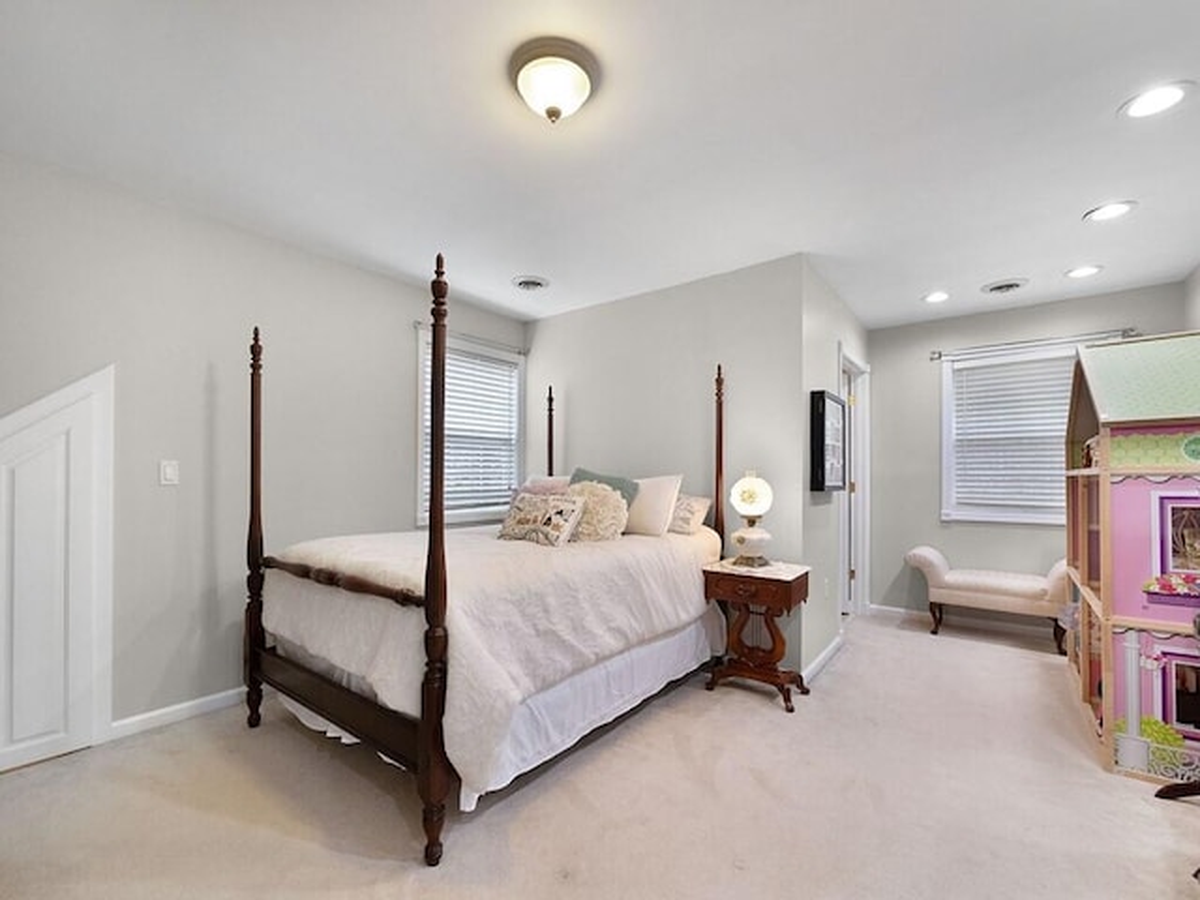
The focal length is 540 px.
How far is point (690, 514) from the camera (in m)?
3.365
